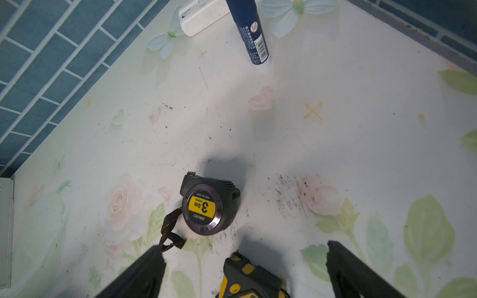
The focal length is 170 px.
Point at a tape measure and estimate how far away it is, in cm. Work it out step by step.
Pixel: (211, 196)
Edge pixels: (182, 199), (236, 213)
Size in pixels = √((236 - 182)² + (213 - 199)²) = 56 px
Physical size ≈ 6.3 cm
Distance = focal length · physical size / size in pixels = 170 · 6.3 / 56 = 19.1 cm
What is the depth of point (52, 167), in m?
0.391
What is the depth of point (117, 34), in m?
0.390
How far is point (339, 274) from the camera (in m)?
0.079
